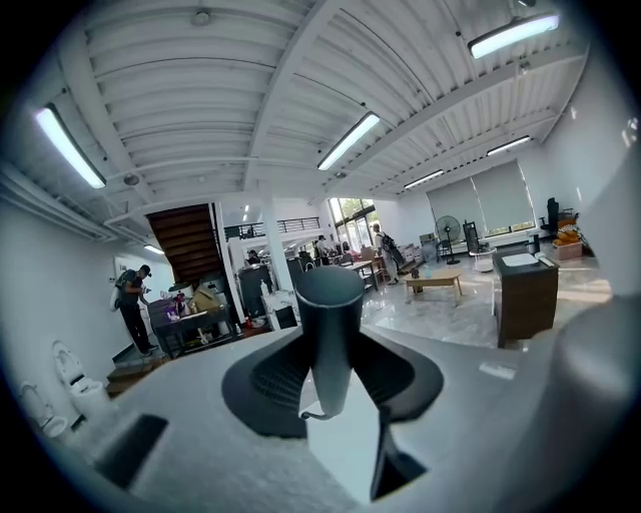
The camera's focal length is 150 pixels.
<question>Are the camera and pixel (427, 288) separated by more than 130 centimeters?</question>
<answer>Yes.</answer>
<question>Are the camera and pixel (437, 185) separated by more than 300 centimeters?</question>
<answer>Yes.</answer>
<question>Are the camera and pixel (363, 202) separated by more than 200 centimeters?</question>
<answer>Yes.</answer>
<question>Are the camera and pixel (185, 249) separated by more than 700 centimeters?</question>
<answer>No.</answer>
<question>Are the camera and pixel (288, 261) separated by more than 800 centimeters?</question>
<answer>No.</answer>
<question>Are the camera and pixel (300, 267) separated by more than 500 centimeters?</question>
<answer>No.</answer>
